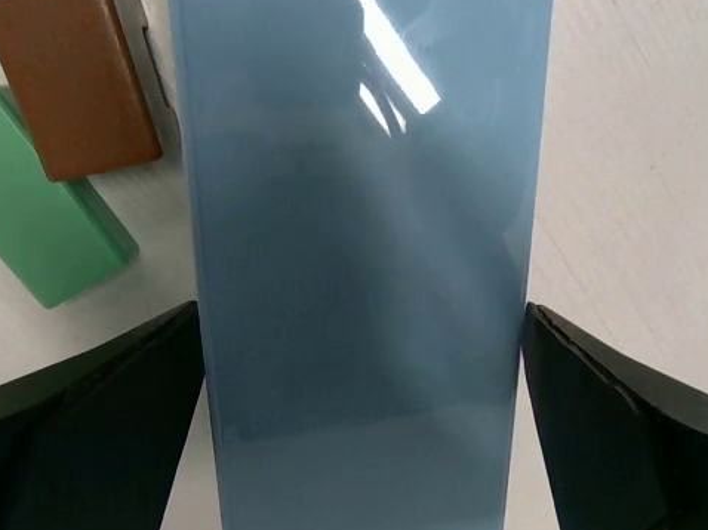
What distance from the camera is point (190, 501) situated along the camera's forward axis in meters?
0.224

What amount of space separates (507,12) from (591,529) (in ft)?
0.323

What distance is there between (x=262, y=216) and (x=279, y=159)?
1.2cm

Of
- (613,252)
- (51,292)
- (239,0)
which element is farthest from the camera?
(613,252)

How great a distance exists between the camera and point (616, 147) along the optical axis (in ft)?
0.623

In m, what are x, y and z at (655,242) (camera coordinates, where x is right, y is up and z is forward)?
(0.110, 0.008, 0.204)

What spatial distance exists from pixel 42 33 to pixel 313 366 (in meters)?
0.101

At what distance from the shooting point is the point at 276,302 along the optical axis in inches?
4.85

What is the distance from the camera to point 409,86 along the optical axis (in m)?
0.114

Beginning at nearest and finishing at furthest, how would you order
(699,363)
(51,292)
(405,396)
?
(405,396) < (51,292) < (699,363)

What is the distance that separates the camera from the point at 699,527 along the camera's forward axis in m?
0.066

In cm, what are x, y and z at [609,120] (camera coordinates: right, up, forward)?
(8.5, 4.8, 18.7)

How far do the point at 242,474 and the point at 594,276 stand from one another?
14.1cm

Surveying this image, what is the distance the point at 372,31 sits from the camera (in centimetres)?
11.0

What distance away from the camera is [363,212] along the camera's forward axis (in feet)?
0.393

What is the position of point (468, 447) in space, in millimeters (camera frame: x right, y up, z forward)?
(28, -45, 141)

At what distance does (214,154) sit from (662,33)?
0.152 metres

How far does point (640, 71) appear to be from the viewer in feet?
0.596

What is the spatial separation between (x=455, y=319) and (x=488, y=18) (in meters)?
0.064

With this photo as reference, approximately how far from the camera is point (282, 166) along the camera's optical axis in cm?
11.5

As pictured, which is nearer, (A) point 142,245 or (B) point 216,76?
(B) point 216,76

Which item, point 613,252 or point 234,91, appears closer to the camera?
point 234,91

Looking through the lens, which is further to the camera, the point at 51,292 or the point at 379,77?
the point at 51,292
